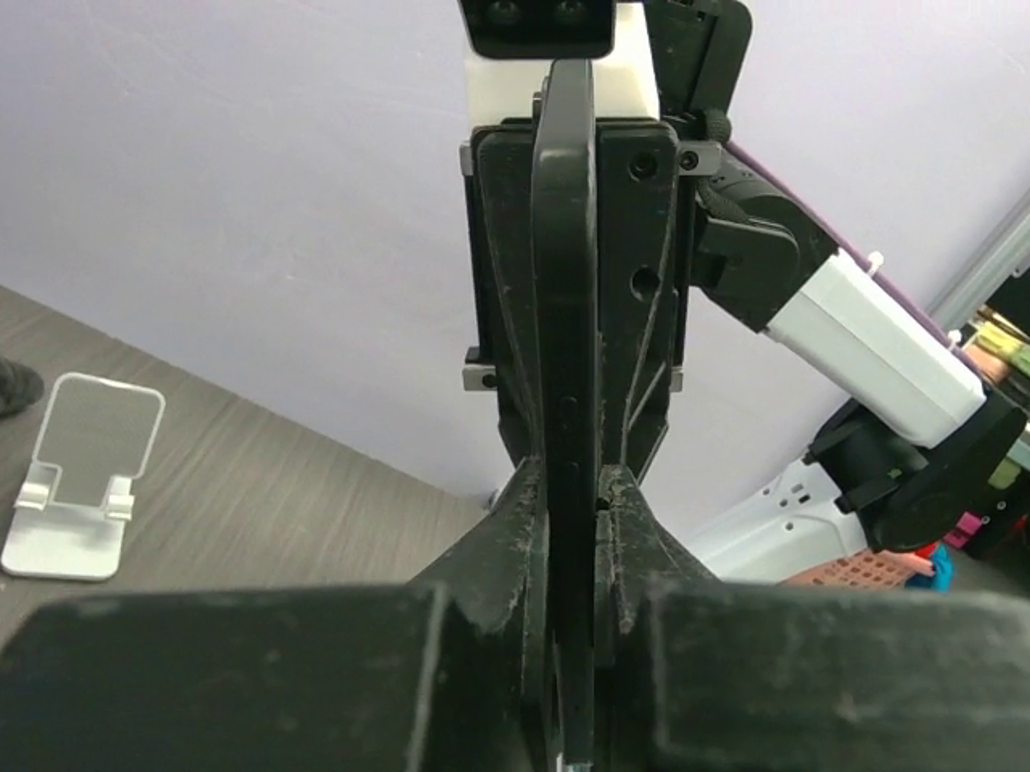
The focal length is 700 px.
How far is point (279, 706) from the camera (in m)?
0.03
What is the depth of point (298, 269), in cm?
69.5
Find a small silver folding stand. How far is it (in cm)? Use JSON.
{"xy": [97, 435], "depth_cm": 47.6}
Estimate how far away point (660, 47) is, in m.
0.26
